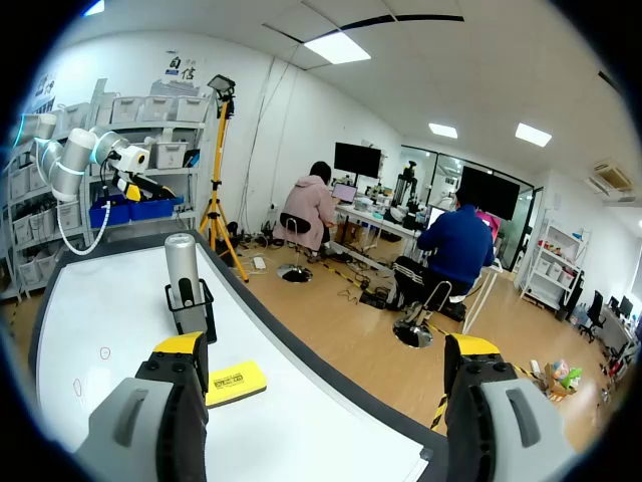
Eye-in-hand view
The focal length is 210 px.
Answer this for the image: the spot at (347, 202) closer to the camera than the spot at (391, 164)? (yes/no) Yes
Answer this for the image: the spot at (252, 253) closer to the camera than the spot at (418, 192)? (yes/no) Yes
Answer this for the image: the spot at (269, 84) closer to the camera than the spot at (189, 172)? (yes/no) No
